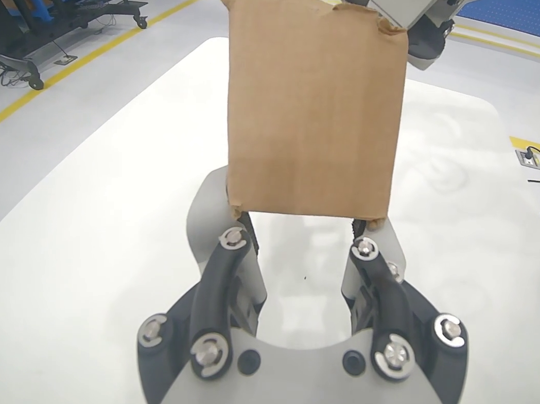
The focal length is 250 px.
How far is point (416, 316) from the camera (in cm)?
7.6
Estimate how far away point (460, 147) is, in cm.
37.6
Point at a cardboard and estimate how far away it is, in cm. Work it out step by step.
Pixel: (316, 80)
Edge pixels: (228, 88), (402, 97)
Span in the image = √((402 − 228)² + (97 − 88)²) = 174 px
Physical span ≈ 6.6 cm
Depth = focal length × physical span / span in the image = 250 × 6.6 / 174 = 9.5 cm
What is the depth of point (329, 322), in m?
0.207
